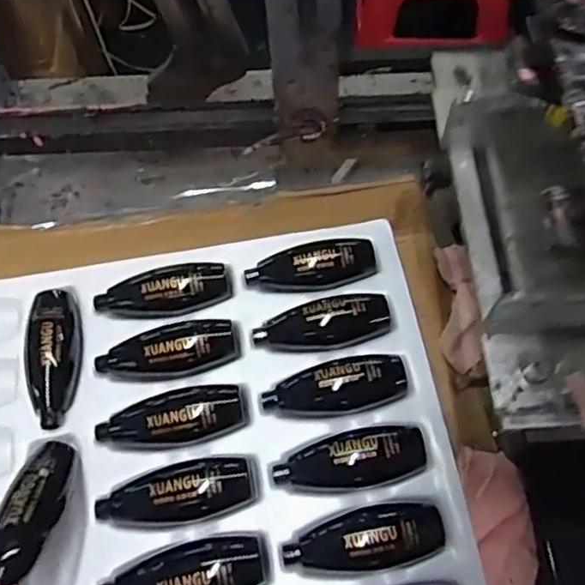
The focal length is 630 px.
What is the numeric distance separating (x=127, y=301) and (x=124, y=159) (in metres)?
0.171

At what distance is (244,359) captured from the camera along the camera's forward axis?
0.471 metres

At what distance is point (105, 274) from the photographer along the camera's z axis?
505mm

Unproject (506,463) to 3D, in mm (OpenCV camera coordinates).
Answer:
(148, 118, 433)

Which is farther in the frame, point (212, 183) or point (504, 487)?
point (212, 183)

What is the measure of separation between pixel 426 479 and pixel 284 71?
0.310 metres

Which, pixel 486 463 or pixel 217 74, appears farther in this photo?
pixel 217 74

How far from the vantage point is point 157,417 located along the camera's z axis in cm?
43.6

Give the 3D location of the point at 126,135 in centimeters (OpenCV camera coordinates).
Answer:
(-14.4, -13.7, 54.5)

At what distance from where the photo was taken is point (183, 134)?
1.806 ft

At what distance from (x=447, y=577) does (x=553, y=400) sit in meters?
0.199

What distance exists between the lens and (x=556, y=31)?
0.201 metres

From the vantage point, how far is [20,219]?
1.865 feet

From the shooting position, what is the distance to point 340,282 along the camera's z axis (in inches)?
19.33

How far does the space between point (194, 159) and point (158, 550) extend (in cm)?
34.1

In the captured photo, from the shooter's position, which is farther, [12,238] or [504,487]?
[12,238]

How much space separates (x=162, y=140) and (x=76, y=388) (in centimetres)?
22.6

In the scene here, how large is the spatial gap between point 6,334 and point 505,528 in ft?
1.268

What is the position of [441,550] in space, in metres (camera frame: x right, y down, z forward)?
(0.097, 0.166, 0.411)

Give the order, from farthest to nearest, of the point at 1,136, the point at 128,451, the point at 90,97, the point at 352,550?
the point at 90,97, the point at 1,136, the point at 128,451, the point at 352,550

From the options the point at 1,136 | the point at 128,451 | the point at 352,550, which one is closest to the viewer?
the point at 352,550

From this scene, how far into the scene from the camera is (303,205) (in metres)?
0.552

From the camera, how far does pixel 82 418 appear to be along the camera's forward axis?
1.500 feet
